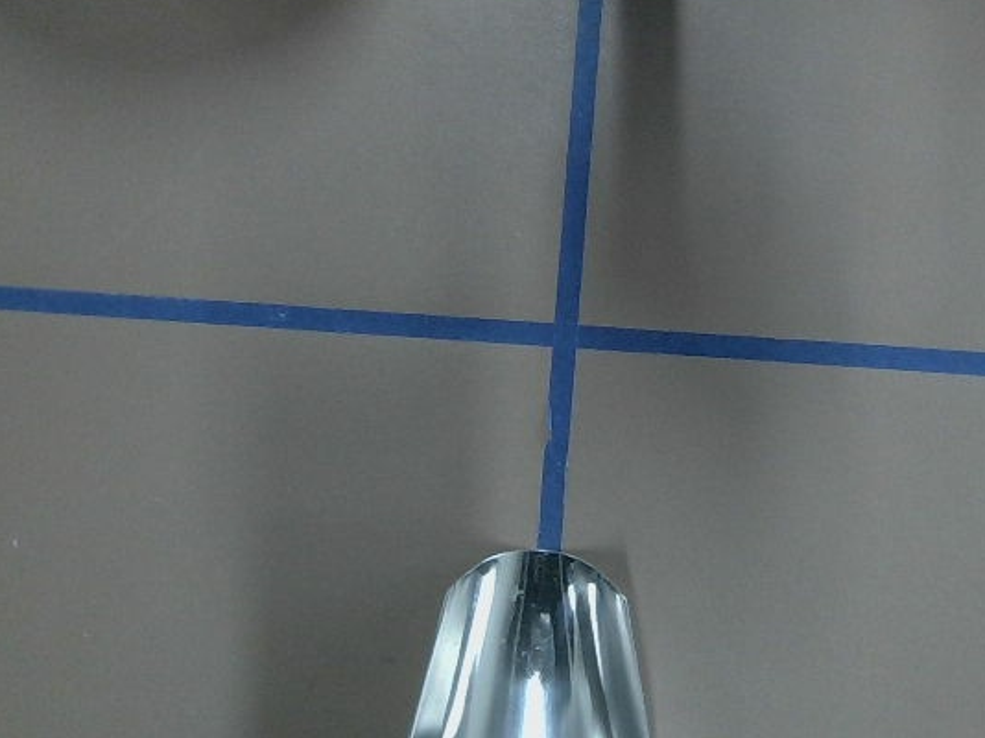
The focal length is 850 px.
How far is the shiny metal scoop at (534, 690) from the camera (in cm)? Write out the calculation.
True span ≈ 8.5 cm
Opposite edges: (423, 690), (640, 690)
Span in the image = 640 - 423 = 217 px
Depth = focal length * true span / span in the image = 850 * 8.5 / 217 = 33.3 cm
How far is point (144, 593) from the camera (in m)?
0.35
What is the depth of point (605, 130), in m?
0.36
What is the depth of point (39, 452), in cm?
35.3
